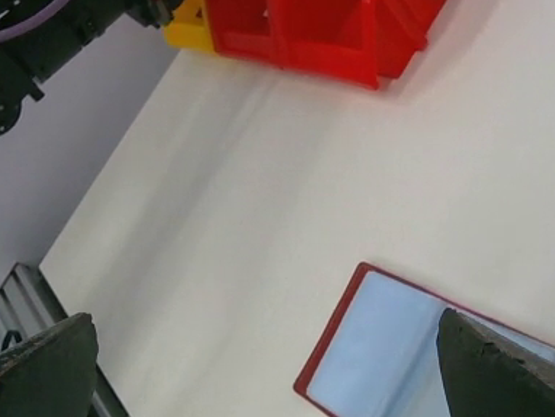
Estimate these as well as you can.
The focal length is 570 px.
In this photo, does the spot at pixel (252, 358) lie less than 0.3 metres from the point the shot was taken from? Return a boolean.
False
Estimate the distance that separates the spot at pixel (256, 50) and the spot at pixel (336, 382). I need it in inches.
13.3
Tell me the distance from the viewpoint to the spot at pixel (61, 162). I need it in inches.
30.6
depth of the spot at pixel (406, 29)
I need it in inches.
17.7
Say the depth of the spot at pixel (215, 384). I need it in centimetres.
45.1
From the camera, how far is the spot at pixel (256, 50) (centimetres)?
56.5
